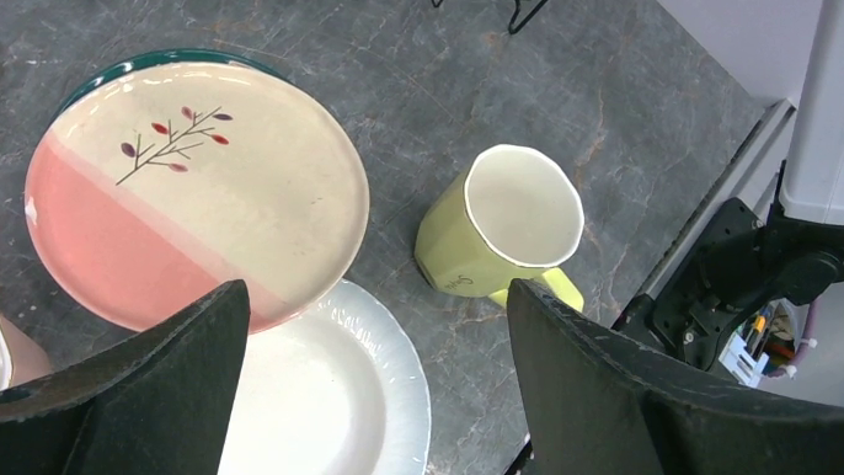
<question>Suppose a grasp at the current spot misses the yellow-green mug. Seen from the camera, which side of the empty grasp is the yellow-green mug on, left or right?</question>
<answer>right</answer>
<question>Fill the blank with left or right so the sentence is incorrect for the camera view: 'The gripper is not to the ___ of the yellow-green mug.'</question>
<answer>left</answer>
